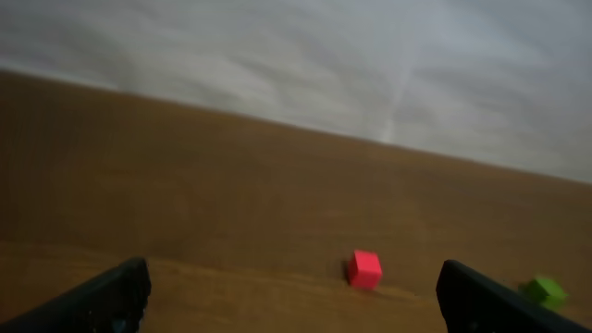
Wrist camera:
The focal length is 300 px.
Input: Would the red cube @ column 365, row 269 go between two walls 10 mm apart?
Output: No.
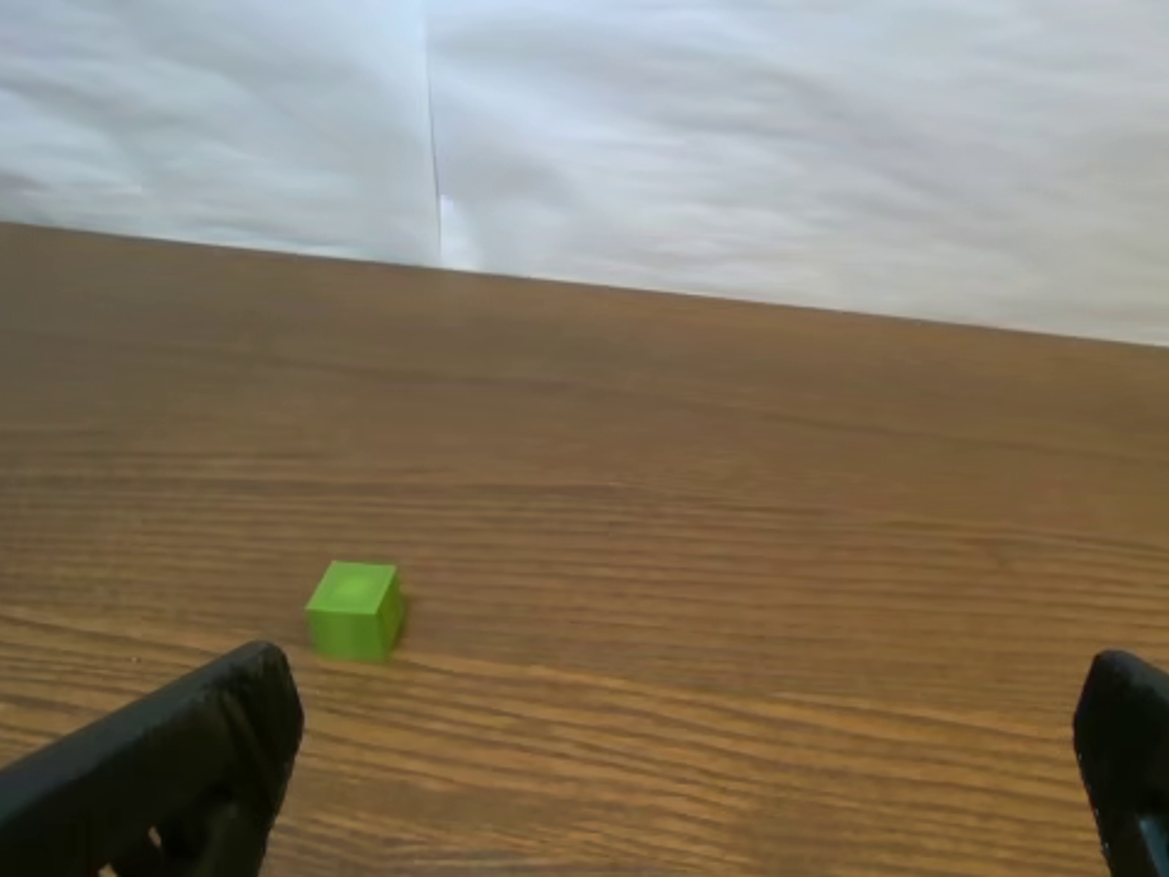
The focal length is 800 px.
Input: Would the green cube @ column 359, row 605 go between two walls 21 mm apart?
Output: No.
